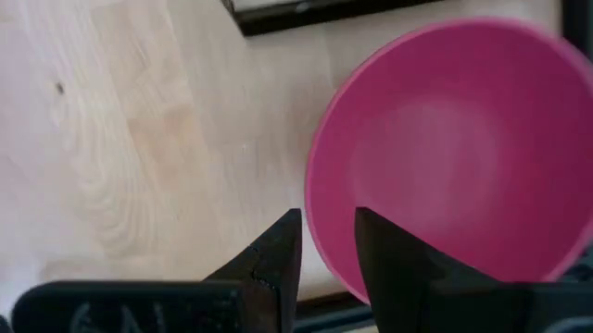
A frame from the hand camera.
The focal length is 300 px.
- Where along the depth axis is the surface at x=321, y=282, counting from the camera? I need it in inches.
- ~9.1 in.
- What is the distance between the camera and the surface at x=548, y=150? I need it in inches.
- ~6.4 in.
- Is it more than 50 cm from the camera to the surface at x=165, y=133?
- No.
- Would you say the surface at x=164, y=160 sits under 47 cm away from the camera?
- Yes.
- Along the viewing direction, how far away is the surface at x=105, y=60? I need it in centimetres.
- ~19.2 cm.
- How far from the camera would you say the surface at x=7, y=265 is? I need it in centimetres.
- ~21.7 cm.
